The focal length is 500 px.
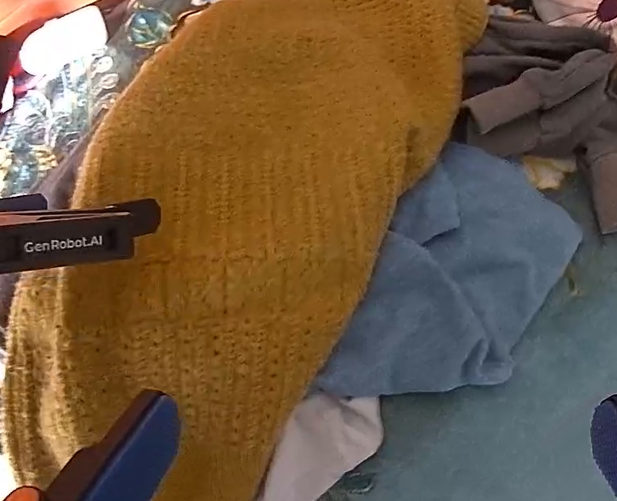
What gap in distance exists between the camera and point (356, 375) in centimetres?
30.7

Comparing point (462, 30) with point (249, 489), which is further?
point (462, 30)

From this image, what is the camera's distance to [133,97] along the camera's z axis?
0.311 m

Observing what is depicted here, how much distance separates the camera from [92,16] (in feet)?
1.491

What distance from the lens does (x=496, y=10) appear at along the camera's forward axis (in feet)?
1.384

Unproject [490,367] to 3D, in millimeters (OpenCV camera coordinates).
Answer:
(116, 77, 299)

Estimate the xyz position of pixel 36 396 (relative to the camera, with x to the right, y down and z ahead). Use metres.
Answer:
(-0.173, 0.090, 0.268)

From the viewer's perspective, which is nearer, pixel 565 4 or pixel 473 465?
pixel 473 465

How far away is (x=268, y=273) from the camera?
0.954ft

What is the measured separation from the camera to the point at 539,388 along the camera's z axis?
305 mm

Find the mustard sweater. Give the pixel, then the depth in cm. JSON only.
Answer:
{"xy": [260, 197], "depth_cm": 30.7}

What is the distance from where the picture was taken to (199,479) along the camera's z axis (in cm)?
27.0

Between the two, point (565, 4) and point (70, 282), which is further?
point (565, 4)

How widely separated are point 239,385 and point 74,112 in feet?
1.072

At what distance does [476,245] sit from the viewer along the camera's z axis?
0.329 meters

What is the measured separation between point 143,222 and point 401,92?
0.187 m

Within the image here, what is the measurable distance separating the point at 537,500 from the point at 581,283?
0.533 feet

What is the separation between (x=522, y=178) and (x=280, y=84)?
190mm
